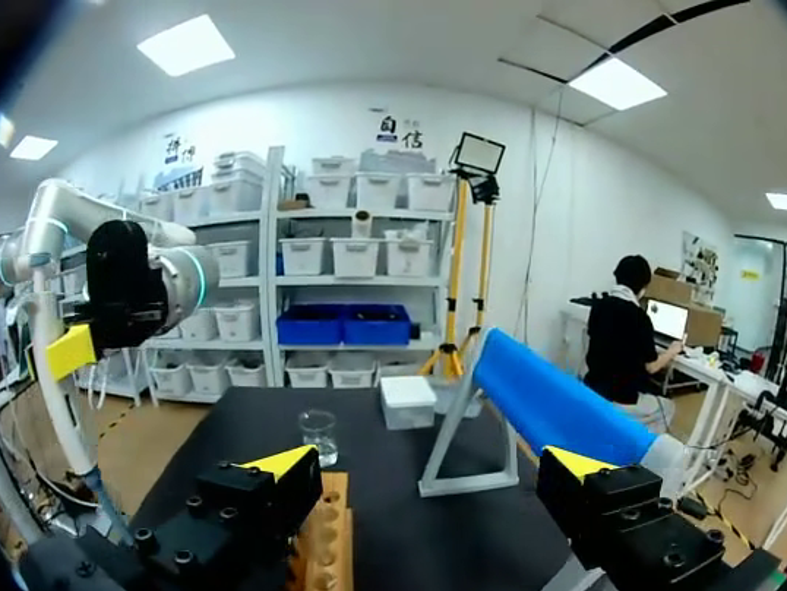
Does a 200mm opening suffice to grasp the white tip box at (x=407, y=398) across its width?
yes
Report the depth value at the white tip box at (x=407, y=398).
626mm
